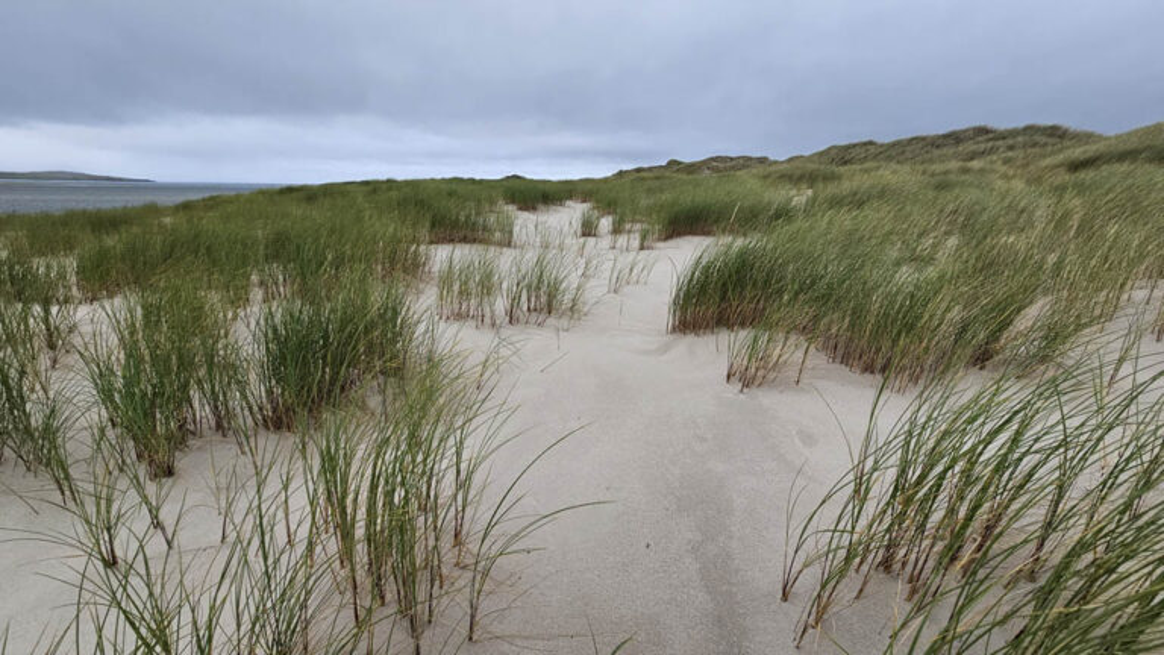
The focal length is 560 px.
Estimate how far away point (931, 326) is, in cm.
245.7
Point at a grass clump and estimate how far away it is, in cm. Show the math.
Pixel: (162, 370)
Edge pixels: (150, 475), (173, 282)
Size in pixels = √((173 - 150)² + (475 - 282)²) = 194 px
Actual size ≈ 75.0 cm
Depth = focal length · actual size / size in pixels = 560 · 75.0 / 194 = 216.5 cm
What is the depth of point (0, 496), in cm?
190.5
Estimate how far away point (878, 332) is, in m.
2.612
